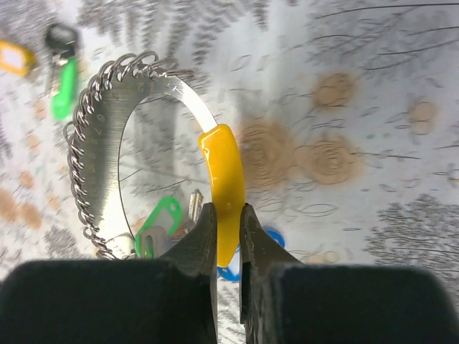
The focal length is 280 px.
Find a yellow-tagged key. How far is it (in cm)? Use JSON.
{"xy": [217, 143], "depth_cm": 13.0}
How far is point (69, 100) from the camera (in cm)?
20.8
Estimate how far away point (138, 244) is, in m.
0.163
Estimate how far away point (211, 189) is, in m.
0.140
